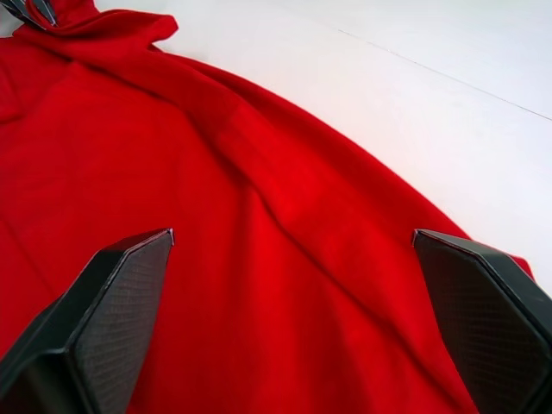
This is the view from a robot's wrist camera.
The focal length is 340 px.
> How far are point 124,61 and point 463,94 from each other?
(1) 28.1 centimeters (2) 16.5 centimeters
1
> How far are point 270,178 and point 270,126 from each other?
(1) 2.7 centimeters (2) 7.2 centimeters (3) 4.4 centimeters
3
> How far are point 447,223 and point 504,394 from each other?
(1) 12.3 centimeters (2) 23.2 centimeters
1
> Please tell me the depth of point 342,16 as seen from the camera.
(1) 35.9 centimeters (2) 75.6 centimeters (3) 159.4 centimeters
1
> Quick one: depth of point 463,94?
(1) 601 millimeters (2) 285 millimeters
2
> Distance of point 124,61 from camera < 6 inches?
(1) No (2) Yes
1
